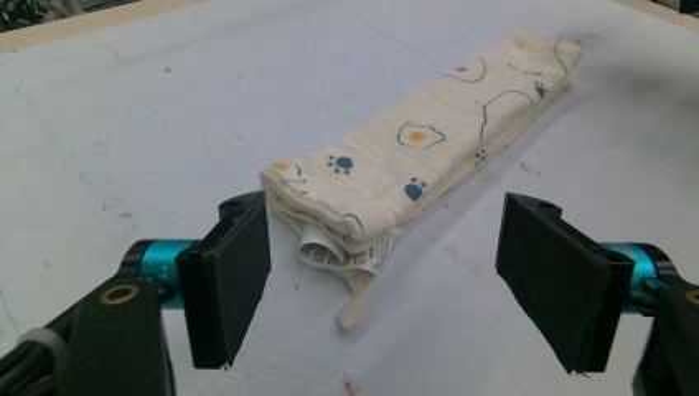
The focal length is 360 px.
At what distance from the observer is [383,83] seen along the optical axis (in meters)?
0.306

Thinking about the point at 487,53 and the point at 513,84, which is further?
the point at 487,53

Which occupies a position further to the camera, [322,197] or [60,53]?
[60,53]

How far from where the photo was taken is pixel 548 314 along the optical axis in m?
0.081

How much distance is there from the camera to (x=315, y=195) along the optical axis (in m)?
0.182

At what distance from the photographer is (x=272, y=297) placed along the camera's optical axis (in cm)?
17.5

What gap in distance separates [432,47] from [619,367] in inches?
11.86

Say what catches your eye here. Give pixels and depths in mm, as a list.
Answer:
- printed label [350, 253]: 183 mm
- cloth [412, 165]: 209 mm

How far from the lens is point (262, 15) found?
1.194ft

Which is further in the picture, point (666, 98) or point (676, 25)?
point (676, 25)

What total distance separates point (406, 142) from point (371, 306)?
0.104 m

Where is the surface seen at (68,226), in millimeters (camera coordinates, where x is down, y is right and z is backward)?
(16, -150, -190)

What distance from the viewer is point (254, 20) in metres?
0.355

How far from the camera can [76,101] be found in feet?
0.837

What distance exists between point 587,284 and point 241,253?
0.073 meters

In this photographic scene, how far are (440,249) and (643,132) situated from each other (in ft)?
0.783

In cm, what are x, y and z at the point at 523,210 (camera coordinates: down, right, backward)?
(0.3, 4.6, -9.3)

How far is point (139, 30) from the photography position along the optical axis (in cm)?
32.4
